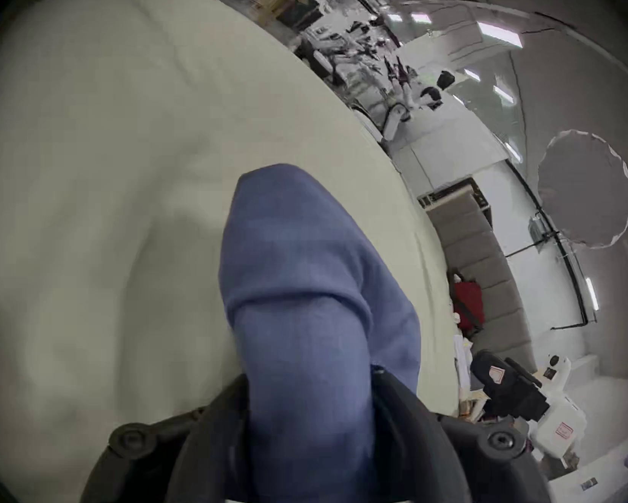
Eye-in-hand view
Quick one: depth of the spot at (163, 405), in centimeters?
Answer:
6.5 cm or so.
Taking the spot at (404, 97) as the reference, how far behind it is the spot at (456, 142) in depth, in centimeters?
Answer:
Around 59.6 cm, I think.
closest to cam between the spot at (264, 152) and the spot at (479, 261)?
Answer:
The spot at (264, 152) is in front.
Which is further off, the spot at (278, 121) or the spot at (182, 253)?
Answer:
It would be the spot at (278, 121).
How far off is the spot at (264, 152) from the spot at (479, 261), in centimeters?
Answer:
roughly 119.1 cm
